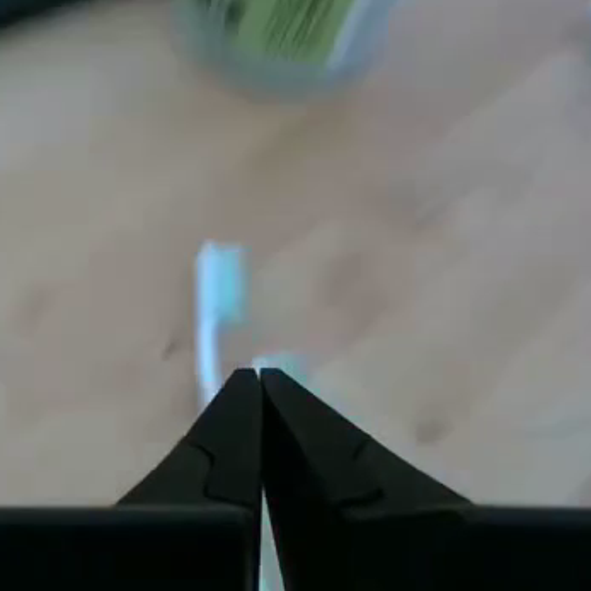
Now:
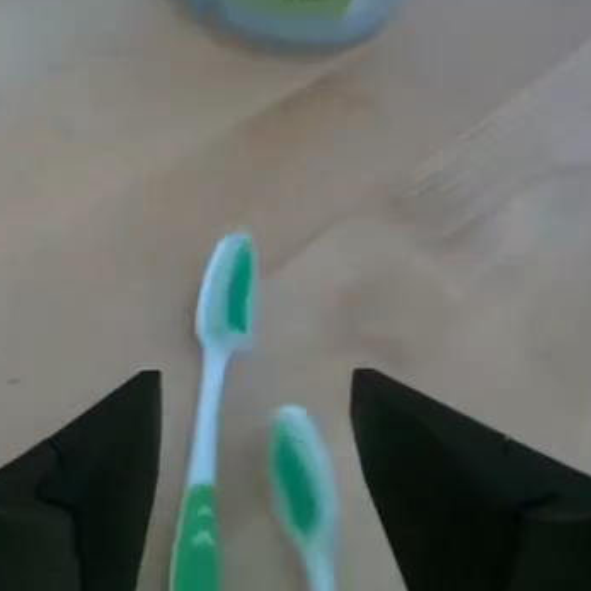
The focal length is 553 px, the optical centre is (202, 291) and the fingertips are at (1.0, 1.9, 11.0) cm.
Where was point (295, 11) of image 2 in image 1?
[289, 65]
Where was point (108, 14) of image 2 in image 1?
[149, 73]
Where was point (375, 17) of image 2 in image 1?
[352, 66]
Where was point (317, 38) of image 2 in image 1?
[306, 85]
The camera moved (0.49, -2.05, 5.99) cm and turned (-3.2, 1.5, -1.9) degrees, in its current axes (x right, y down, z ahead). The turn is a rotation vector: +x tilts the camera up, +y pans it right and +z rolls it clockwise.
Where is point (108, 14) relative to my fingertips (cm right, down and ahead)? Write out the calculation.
Same point in image 1: (149, 73)
Lens distortion: small
Without the rotation = (149, 73) rotated by (3.2, -1.5, 1.9) degrees = (141, 34)
Disparity in x = 141 - 108 = 33 px
Pixels from centre = 141 - 202 = -61 px
Depth = (focal length · move right - pixels from centre · move ahead) / disparity = (553 · 0.49 - (-61) · 5.99) / 33 = (270.97 - (-365.39)) / 33 = 636.36 / 33 = 19.3 cm
Right of the camera = (x - centre x) · depth / focal length = (108 - 202) · 19.3 / 553 = -3.3 cm
Down from the camera = (y - centre y) · depth / focal length = (14 - 291) · 19.3 / 553 = -9.7 cm
From the fingertips = (right, down, depth) - fingertips = (-3.3, -9.7, 19.3) - (1.0, 1.9, 11.0) = (-4.3, -11.6, 8.3) cm
Would closing now pinch that exact spot? no
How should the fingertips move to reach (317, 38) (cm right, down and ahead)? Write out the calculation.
Same point in image 1: (306, 85)
Lens distortion: small
Without the rotation = (306, 85) rotated by (3.2, -1.5, 1.9) degrees = (301, 54)
Disparity in x = 301 - 317 = -16 px
Pixels from centre = 301 - 202 = 99 px
Depth = (focal length · move right - pixels from centre · move ahead) / disparity = (553 · 0.49 - 99 · 5.99) / (-16) = (270.97 - 593.01) / (-16) = -322.04 / (-16) = 20.1 cm
Right of the camera = (x - centre x) · depth / focal length = (317 - 202) · 20.1 / 553 = 4.2 cm
Down from the camera = (y - centre y) · depth / focal length = (38 - 291) · 20.1 / 553 = -9.2 cm
From the fingertips = (right, down, depth) - fingertips = (4.2, -9.2, 20.1) - (1.0, 1.9, 11.0) = (3.2, -11.1, 9.1) cm
Would closing now pinch that exact spot? no
